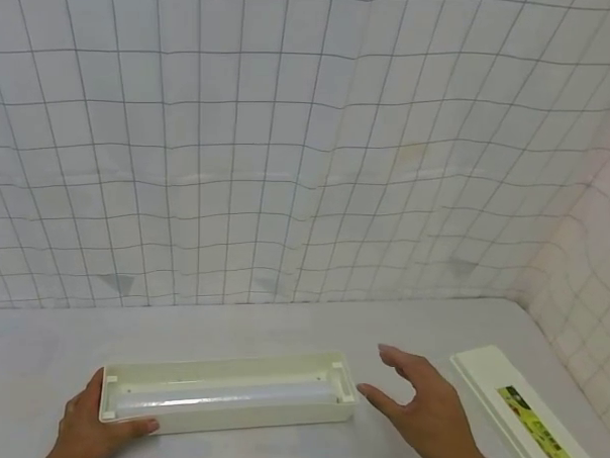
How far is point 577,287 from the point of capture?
783 mm

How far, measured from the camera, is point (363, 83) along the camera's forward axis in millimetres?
576

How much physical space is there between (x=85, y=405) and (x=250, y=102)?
477mm

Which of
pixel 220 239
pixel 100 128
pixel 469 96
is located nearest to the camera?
pixel 100 128

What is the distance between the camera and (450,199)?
0.765 m

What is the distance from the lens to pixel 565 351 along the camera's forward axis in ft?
2.746

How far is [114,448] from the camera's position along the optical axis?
570mm

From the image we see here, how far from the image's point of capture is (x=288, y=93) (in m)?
0.566

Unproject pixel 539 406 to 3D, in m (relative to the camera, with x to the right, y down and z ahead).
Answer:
(0.328, 0.280, 0.766)

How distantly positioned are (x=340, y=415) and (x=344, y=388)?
0.132 ft

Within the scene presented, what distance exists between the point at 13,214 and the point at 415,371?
1.800 feet

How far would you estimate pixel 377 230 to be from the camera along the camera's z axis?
0.773 meters

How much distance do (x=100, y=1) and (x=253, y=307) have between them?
0.569m

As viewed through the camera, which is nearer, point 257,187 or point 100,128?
point 100,128

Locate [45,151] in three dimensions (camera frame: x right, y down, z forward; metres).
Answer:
(-0.317, -0.105, 0.547)

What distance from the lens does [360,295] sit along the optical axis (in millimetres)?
897

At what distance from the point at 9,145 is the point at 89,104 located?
116 millimetres

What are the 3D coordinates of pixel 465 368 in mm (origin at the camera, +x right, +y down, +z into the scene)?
(236, 231, 784)

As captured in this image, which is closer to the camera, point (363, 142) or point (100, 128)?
point (100, 128)

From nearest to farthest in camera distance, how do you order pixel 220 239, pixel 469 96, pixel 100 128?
pixel 100 128
pixel 469 96
pixel 220 239

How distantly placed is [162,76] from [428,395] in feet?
1.588

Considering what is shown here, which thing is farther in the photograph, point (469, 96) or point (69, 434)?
point (469, 96)

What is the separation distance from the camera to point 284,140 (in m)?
0.610
